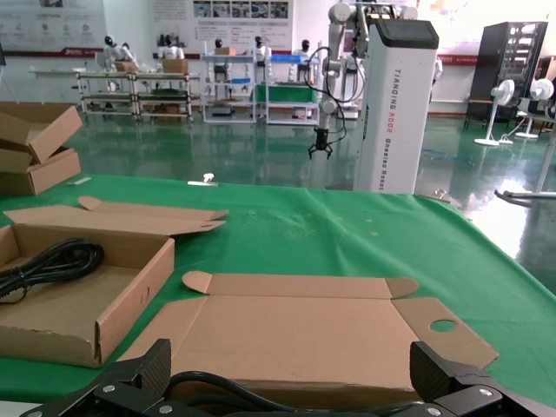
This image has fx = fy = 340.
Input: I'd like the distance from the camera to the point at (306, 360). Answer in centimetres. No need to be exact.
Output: 29 centimetres
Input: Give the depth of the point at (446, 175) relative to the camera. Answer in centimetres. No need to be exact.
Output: 316 centimetres
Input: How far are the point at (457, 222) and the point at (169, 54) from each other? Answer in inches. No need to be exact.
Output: 225 inches
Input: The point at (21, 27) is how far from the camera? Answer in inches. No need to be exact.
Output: 233 inches
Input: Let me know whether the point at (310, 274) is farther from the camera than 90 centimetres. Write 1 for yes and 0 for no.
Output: 0
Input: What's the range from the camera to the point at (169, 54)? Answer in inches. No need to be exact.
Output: 210 inches
